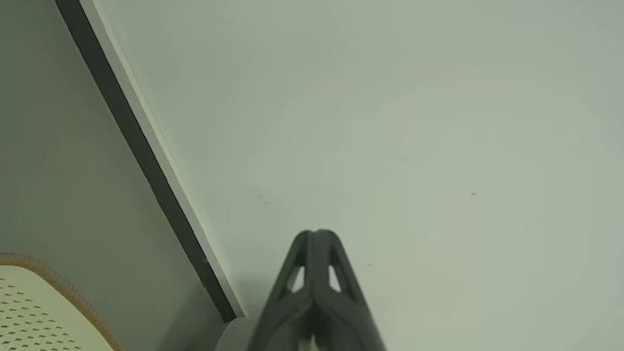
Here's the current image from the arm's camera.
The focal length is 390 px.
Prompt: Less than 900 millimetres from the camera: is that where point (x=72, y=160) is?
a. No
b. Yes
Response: b

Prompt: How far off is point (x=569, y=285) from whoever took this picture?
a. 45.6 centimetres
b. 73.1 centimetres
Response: b

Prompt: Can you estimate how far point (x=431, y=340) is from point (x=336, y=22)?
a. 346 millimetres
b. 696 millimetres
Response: b

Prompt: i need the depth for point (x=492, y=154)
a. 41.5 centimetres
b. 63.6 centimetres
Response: b

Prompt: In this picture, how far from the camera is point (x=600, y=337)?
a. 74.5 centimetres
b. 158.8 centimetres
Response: a

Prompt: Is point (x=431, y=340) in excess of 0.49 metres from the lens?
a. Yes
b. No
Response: a

